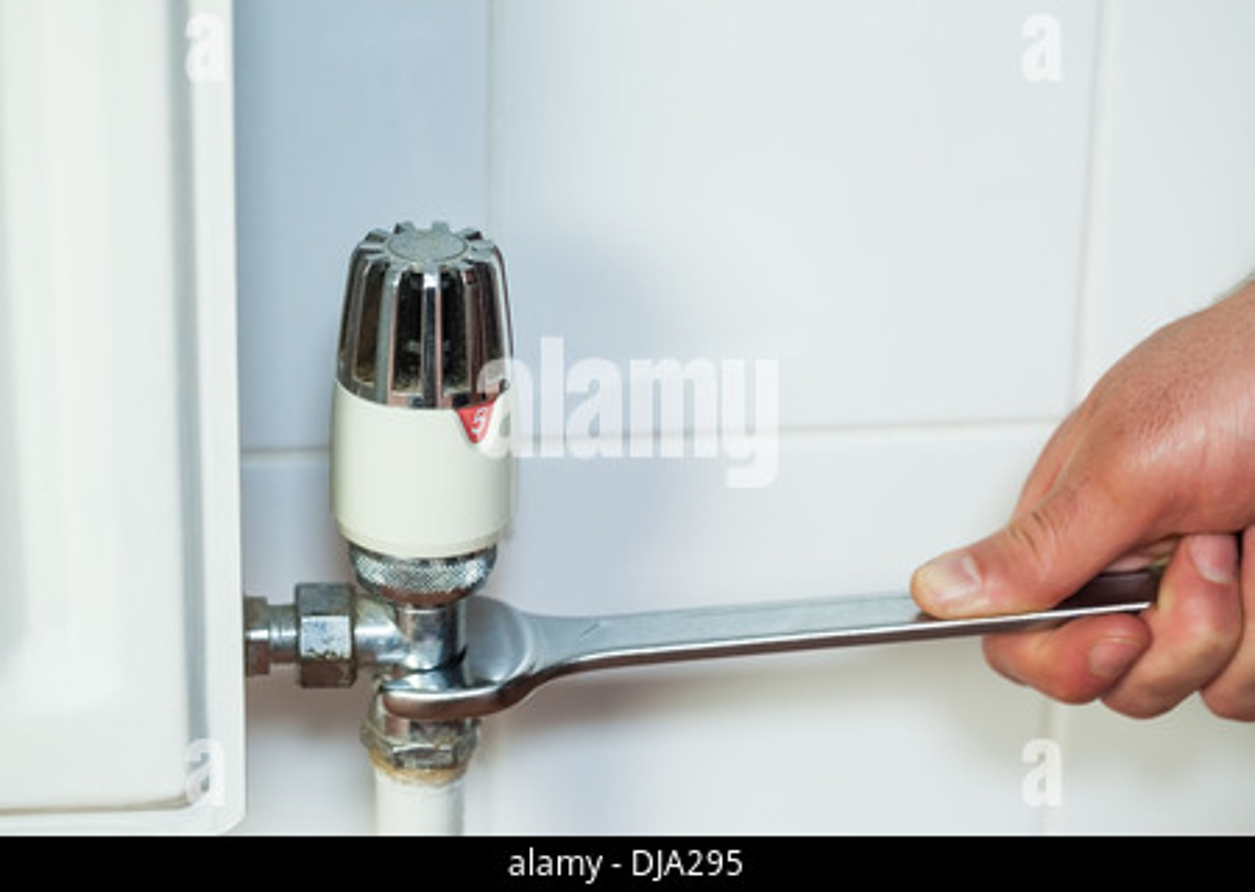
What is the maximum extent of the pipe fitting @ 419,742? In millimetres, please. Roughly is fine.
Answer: 29
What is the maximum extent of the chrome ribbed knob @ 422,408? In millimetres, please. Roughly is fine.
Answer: 87
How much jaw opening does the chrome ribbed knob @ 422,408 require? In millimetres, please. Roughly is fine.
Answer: 42
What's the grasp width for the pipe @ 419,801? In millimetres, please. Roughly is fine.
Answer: 24
